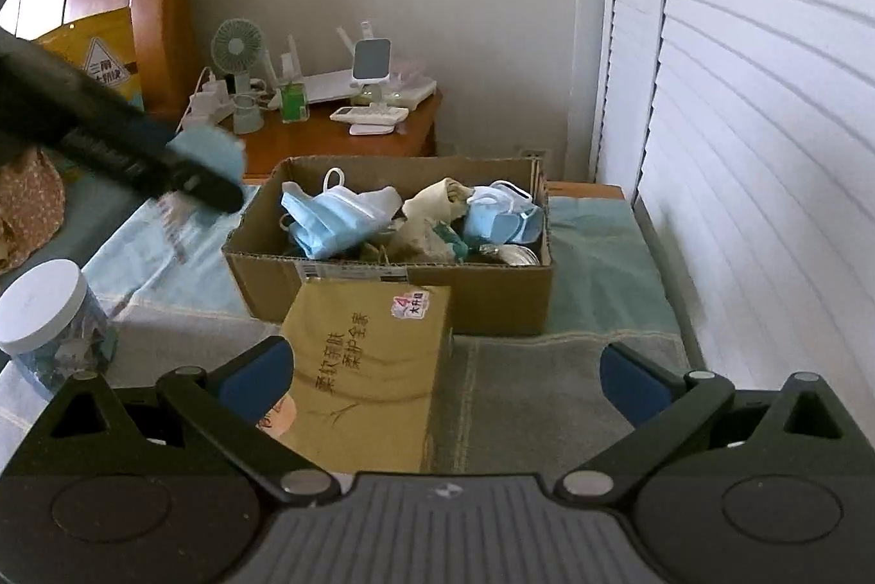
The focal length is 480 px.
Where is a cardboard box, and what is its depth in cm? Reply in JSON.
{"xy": [495, 298], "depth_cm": 30.0}
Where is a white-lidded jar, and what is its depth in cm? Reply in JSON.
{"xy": [49, 321], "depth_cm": 24.4}
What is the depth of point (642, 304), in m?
0.340
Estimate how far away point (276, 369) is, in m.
0.113
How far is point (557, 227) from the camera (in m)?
0.428
